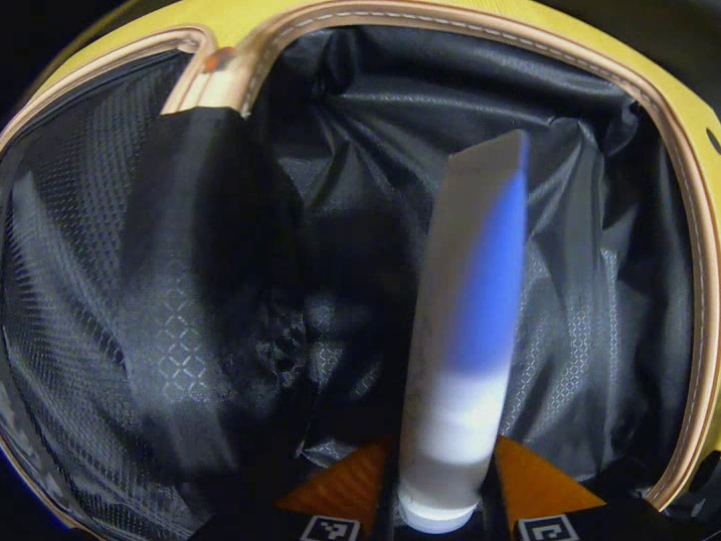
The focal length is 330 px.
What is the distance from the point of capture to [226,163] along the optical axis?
8.0cm

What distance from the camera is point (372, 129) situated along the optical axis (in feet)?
0.479

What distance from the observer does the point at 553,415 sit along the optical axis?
137 millimetres

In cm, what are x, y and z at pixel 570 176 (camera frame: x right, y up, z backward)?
(12.3, 7.0, -15.6)

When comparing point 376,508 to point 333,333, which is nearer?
point 376,508

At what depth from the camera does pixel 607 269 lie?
0.148 metres

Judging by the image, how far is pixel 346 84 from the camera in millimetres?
138

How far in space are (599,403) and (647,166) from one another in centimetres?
17.1

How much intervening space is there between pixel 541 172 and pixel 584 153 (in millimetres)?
44

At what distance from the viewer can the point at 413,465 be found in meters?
0.090

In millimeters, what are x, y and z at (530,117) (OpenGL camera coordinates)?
(95, 112, -155)

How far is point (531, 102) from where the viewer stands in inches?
5.70

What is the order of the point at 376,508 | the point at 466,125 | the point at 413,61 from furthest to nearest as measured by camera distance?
the point at 466,125 → the point at 413,61 → the point at 376,508

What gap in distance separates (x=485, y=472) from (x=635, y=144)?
21.8 cm

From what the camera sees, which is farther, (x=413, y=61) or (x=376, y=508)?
(x=413, y=61)

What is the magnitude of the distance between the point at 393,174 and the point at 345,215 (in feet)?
0.109

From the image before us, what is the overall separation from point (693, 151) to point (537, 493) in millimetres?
198

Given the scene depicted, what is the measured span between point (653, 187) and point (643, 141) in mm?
36

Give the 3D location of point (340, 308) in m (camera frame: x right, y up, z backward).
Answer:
(-0.009, -0.018, -0.134)

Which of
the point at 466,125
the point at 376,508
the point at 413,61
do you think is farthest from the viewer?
the point at 466,125

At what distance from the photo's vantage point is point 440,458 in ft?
0.275

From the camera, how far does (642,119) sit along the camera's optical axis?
11.5cm
